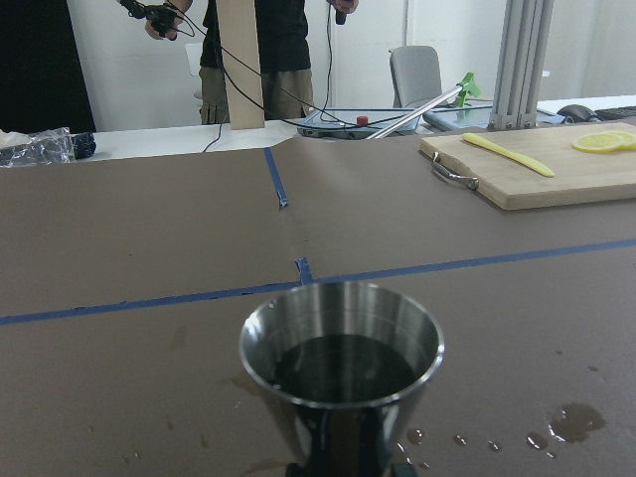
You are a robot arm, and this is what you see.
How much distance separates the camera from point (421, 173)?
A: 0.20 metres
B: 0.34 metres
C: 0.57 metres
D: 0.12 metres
C
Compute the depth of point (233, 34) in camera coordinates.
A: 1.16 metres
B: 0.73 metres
A
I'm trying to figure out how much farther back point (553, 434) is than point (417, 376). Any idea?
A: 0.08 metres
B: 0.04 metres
A
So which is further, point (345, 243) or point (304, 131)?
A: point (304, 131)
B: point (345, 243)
A
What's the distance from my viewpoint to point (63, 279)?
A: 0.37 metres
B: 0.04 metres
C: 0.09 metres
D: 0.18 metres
A
